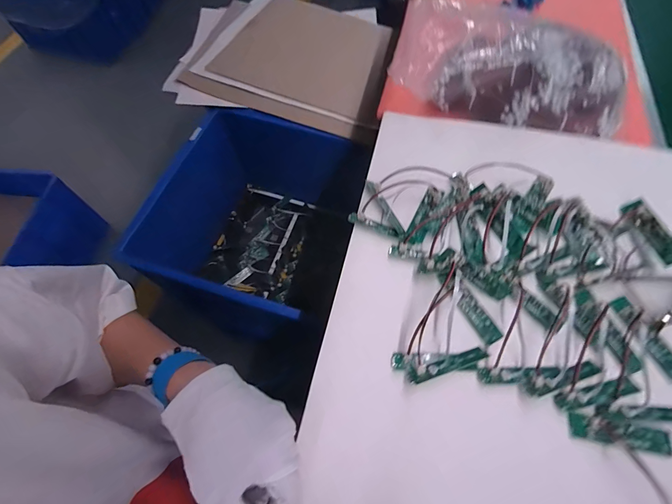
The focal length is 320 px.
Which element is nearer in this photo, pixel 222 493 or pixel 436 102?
pixel 222 493

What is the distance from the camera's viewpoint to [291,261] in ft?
2.796

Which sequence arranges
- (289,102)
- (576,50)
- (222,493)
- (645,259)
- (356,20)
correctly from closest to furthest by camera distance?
(222,493), (645,259), (576,50), (289,102), (356,20)

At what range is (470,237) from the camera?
380mm

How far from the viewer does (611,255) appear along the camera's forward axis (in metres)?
0.361

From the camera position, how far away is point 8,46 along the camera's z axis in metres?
1.716

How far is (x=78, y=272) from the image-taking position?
261 millimetres

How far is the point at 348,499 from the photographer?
27.9cm

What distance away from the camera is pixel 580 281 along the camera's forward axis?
35.7 cm

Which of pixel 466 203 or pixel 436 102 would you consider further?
pixel 436 102

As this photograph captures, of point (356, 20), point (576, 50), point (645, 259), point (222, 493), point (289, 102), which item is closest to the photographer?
point (222, 493)

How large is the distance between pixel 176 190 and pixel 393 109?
668mm

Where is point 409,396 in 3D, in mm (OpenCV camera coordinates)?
(74, 146, 324)

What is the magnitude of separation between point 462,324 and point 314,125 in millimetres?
564

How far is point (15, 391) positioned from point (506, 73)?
53.7 centimetres

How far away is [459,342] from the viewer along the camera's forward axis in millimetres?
332

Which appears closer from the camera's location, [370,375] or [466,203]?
[370,375]

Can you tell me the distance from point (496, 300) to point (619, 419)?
0.143 meters

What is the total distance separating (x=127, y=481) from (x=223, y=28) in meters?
1.001

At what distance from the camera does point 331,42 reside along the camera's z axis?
3.084ft

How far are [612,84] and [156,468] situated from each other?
65.8cm

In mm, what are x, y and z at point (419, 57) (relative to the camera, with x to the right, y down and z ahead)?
(108, -250, 414)

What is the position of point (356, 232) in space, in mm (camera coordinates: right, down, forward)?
(25, -23, 382)
